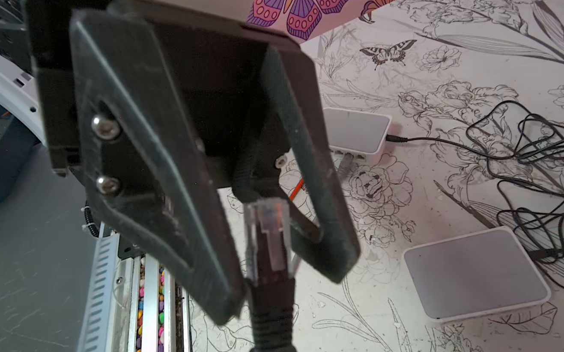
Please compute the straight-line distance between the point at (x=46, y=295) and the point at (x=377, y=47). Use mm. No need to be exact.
Around 650 millimeters.
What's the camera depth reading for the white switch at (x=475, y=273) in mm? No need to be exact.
Around 268 millimeters.
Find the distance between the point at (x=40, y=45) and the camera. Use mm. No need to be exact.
Around 86 millimeters.
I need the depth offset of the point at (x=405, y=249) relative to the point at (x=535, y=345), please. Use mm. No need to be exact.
Around 74 millimeters.
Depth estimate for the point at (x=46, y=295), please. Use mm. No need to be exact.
Around 399 millimeters.
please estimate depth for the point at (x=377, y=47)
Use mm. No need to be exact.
Around 539 millimeters.
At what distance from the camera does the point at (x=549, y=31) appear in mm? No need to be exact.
Around 452 millimeters.
